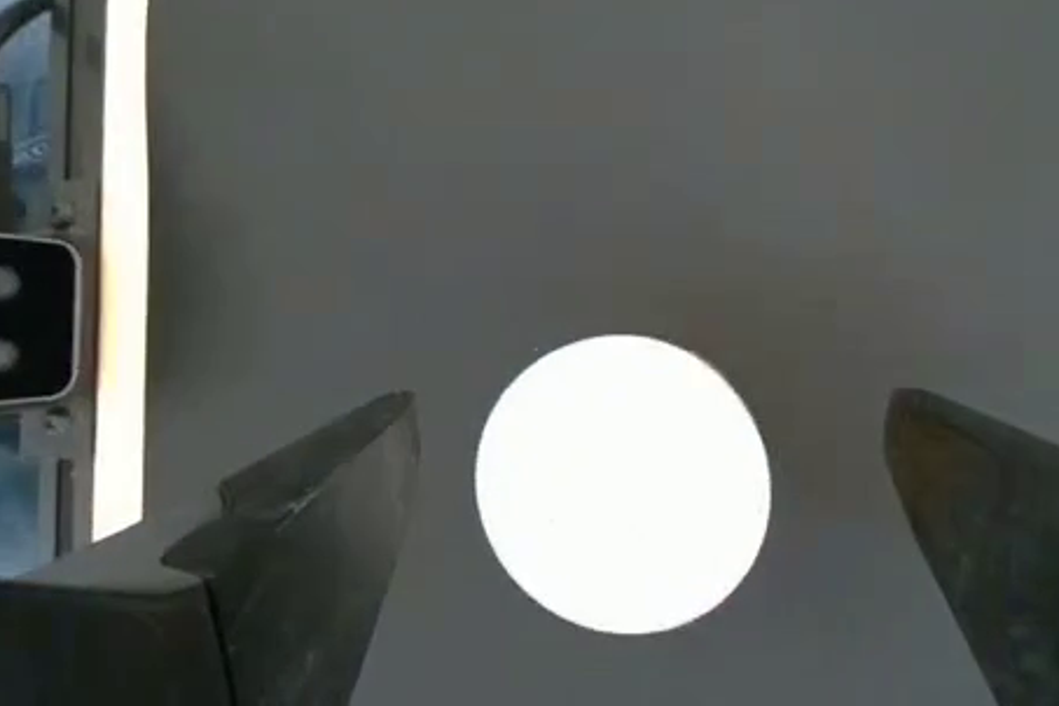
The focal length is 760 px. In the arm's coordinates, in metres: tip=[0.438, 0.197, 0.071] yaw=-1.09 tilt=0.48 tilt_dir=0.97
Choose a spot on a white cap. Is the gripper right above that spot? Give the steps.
White cap: at (623, 485)
Going straight down, the gripper lands at: (660, 410)
Offset right in the image ≈ -0.006 m
Offset up in the image ≈ -0.012 m
Image right, in the arm's axes = (cos(yaw), sin(yaw)) = (cos(-1.09), sin(-1.09)) = (0.462, -0.887)
Image up, in the arm's axes = (-sin(yaw), cos(yaw)) = (0.887, 0.462)
Move = offset right × image right + offset up × image up = -0.006 × (0.462, -0.887) + (-0.012) × (0.887, 0.462) = (-0.013, 0.000) m
New position = tip + move = (0.438, 0.197) + (-0.013, 0.000) = (0.425, 0.197) m
Length of the move = √((-0.013)² + 0.000²) = 0.013 m
Lined up (within 0.02 m)? 0.013 < 0.02, so yes
